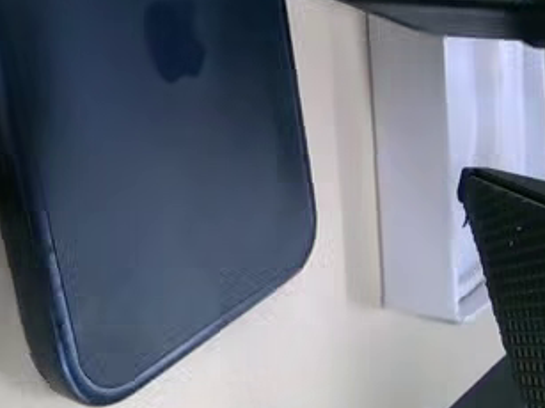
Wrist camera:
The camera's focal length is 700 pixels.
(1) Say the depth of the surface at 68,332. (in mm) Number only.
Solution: 103
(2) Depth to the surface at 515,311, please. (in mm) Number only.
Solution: 94
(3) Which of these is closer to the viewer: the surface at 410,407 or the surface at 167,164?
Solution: surface at 167,164
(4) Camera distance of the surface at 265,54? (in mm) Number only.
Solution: 145
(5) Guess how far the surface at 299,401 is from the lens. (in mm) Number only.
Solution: 189
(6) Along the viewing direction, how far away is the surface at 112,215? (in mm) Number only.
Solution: 109
